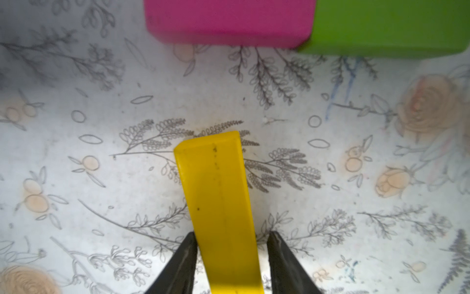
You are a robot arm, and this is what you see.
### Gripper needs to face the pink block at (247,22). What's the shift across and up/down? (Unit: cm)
You'd go 0.4 cm right and 9.8 cm up.

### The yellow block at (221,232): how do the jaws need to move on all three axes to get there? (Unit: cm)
Go 0.6 cm left, 1.5 cm up and 0.6 cm back.

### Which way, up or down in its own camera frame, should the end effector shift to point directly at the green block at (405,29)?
Up, as the camera sees it.

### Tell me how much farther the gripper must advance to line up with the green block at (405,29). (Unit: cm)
I'd say 1.0 cm.

